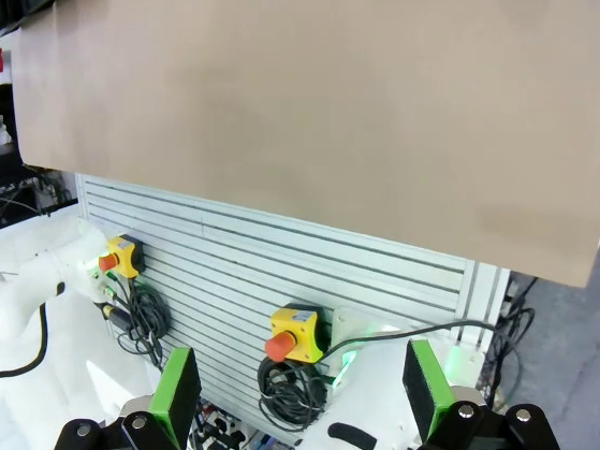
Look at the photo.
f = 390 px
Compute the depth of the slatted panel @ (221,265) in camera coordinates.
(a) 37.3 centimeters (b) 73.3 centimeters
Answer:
(b)
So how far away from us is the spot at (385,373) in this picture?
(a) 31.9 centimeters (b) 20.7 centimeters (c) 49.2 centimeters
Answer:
(c)
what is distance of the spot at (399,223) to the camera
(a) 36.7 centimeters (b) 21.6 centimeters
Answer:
(a)
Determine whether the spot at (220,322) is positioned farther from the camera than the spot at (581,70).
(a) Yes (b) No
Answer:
(a)
